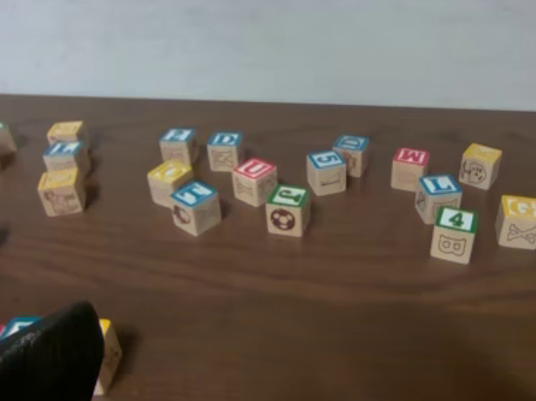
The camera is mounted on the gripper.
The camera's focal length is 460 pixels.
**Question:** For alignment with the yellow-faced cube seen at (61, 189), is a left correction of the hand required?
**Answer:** yep

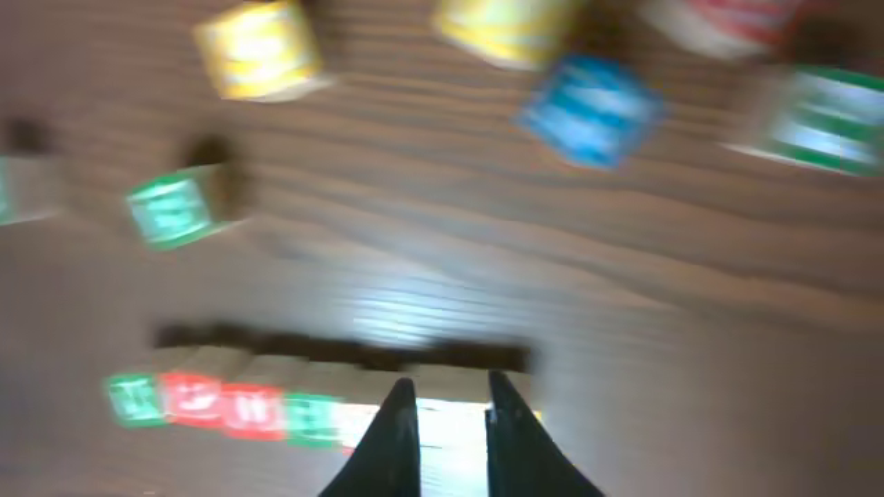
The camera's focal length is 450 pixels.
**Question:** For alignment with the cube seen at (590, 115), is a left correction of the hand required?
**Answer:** nope

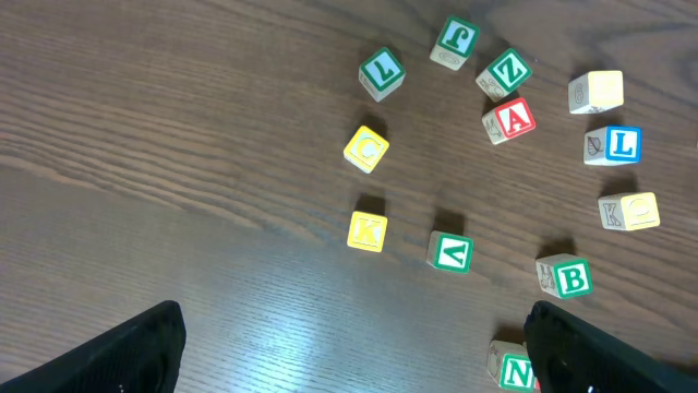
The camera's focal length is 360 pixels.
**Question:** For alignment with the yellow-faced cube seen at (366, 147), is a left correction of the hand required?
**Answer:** nope

